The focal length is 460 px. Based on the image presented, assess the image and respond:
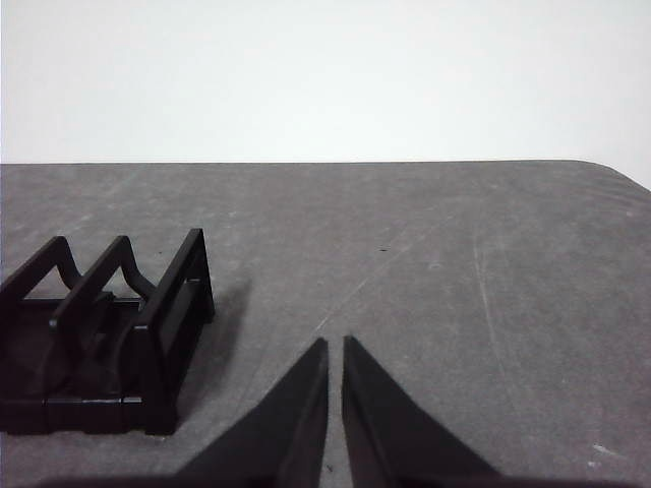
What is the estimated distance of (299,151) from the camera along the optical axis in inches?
28.50

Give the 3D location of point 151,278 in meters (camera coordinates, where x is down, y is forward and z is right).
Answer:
(0.033, 0.422, -0.167)

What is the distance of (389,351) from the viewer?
1.094 feet

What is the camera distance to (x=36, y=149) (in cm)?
71.1

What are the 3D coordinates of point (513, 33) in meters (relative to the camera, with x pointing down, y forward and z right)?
(-0.298, 0.655, 0.255)

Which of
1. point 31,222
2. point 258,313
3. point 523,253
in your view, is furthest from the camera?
point 31,222

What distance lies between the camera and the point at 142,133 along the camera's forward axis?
27.76 inches

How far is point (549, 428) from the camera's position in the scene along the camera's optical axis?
273mm

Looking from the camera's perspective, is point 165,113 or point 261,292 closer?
point 261,292

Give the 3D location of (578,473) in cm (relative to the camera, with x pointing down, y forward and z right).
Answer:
(12.4, 24.7, 13.2)

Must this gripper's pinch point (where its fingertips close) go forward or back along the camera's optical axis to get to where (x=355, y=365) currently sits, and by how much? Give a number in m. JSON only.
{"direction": "back", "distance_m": 0.022}

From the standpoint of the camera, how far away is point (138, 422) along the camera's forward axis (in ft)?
0.883

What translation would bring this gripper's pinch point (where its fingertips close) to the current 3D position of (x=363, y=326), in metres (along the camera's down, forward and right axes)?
(0.036, 0.235, 0.022)

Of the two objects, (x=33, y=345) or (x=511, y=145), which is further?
(x=511, y=145)

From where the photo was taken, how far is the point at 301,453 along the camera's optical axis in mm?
81

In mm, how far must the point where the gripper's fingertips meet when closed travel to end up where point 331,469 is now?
157

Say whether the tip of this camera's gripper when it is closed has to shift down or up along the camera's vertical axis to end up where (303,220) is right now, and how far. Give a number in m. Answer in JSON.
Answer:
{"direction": "up", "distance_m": 0.056}

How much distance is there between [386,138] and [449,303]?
396 millimetres

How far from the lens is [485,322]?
1.193ft

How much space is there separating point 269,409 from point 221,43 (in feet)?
2.184

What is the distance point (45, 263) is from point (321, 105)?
0.477m

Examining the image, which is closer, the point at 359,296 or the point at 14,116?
the point at 359,296

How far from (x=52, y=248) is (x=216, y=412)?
162mm

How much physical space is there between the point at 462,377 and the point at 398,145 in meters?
0.481

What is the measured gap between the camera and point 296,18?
641mm

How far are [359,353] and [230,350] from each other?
0.804 feet

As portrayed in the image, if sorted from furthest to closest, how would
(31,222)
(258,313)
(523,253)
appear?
(31,222), (523,253), (258,313)
